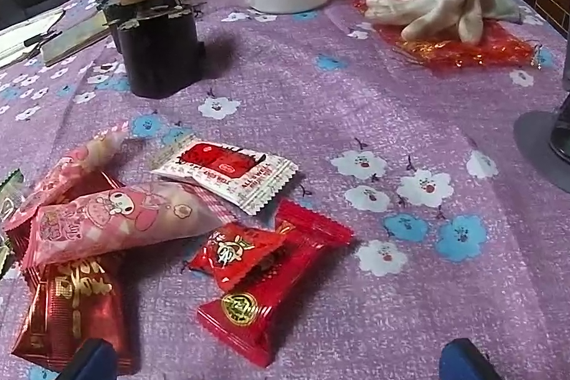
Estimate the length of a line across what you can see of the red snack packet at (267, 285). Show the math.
Actual span: about 6.6 cm
Endpoints: (228, 344), (316, 212)
Span in pixels = sqrt((316 - 228)^2 + (344 - 212)^2) = 159 px
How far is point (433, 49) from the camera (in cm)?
23.8
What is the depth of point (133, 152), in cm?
22.7
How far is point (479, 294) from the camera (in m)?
0.15
